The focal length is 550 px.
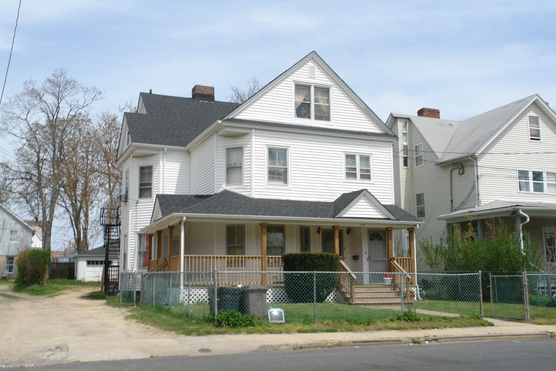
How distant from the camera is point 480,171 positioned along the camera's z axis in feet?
88.6

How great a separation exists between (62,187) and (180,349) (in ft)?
115

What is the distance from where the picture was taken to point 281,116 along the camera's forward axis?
72.6 ft

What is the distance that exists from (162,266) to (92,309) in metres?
3.20

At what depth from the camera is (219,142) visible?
21.7 meters

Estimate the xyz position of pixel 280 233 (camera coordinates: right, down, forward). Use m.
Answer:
(0.09, 1.86, 21.28)

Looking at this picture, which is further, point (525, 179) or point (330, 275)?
point (525, 179)

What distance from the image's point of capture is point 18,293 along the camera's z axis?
30469 millimetres

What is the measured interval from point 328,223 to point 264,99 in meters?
5.73

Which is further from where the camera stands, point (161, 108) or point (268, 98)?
point (161, 108)

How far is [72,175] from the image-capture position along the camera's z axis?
4153cm

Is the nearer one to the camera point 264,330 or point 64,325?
point 264,330

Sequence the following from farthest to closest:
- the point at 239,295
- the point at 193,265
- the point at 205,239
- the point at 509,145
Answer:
the point at 509,145 > the point at 205,239 > the point at 193,265 > the point at 239,295

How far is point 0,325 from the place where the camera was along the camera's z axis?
49.1 feet

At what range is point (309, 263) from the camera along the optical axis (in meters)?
18.3

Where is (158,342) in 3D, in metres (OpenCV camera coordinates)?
(-2.45, 3.22, 11.20)

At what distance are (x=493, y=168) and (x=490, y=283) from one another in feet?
42.9

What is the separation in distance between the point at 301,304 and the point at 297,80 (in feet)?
32.0

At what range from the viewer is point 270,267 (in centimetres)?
2008

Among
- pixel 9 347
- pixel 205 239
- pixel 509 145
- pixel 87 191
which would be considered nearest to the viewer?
pixel 9 347

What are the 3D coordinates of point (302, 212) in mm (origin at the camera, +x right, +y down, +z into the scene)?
(907, 983, 20250)

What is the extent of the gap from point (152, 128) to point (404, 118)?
15.3 metres

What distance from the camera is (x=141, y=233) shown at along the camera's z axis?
24.8 metres
